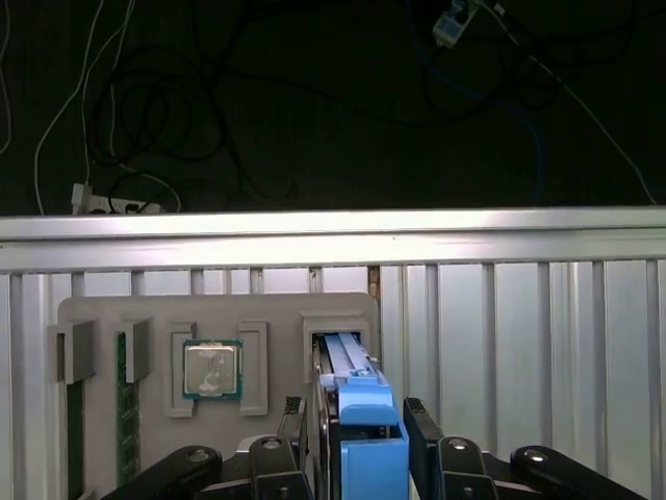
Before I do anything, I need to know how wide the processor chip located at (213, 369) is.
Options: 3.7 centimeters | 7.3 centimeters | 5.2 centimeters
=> 3.7 centimeters
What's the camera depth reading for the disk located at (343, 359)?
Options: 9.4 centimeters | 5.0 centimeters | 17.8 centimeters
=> 17.8 centimeters
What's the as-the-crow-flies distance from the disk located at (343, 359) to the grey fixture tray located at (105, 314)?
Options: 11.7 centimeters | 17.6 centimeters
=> 17.6 centimeters
